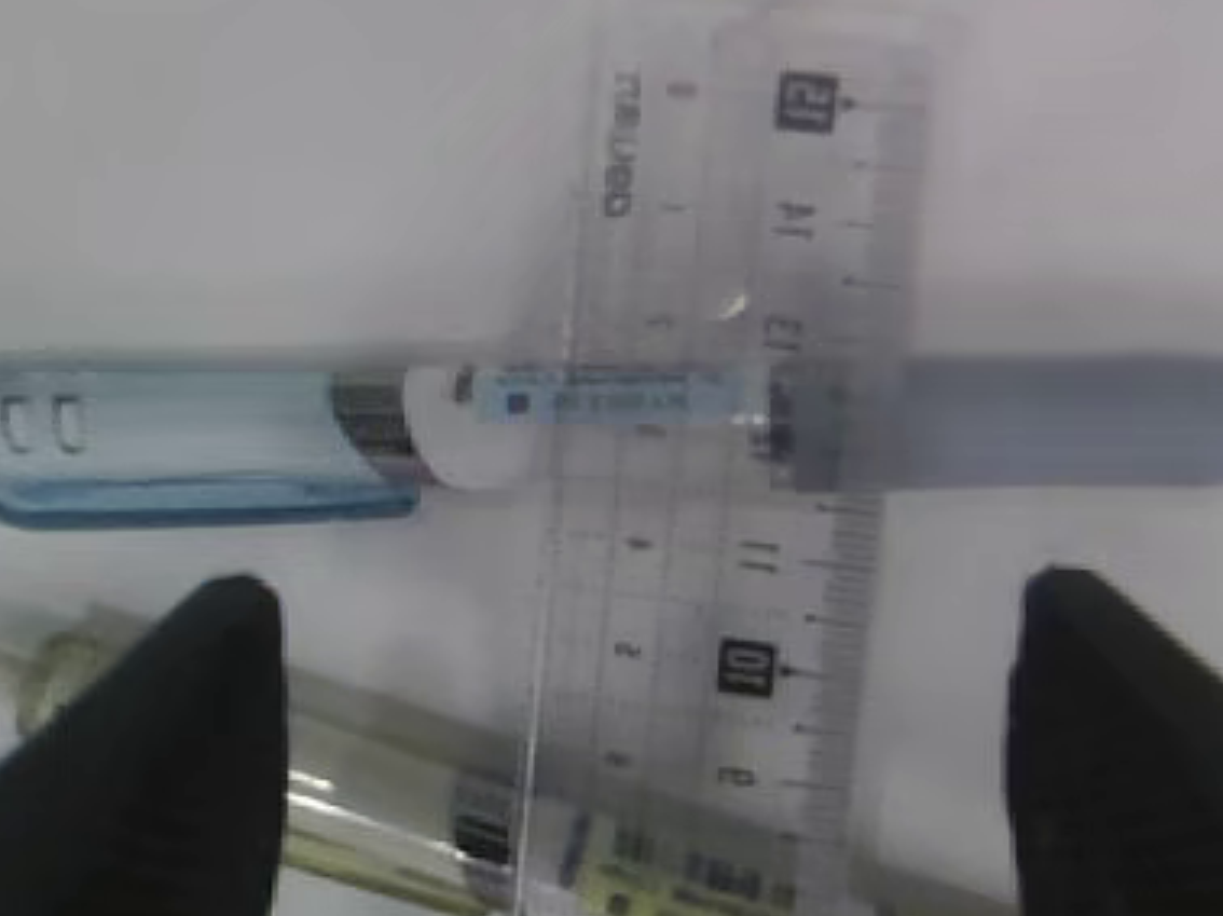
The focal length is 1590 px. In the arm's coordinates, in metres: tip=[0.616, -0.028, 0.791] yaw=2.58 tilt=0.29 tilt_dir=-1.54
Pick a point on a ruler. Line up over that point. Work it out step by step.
Ruler: pixel (755, 150)
Spot straight below the gripper: (697, 558)
Offset right in the image ≈ 0.004 m
Offset up in the image ≈ 0.039 m
Image right, in the arm's axes = (cos(yaw), sin(yaw)) = (cos(2.58), sin(2.58)) = (-0.846, 0.533)
Image up, in the arm's axes = (-sin(yaw), cos(yaw)) = (-0.533, -0.846)
Move = offset right * image right + offset up * image up = 0.004 * (-0.846, 0.533) + 0.039 * (-0.533, -0.846) = (-0.024, -0.031) m
Target = tip + move = (0.616, -0.028) + (-0.024, -0.031) = (0.592, -0.059) m
Length of the move = sqrt((-0.024)^2 + (-0.031)^2) = 0.039 m
Lined up already (within 0.02 m)? 0.039 >= 0.02, so no
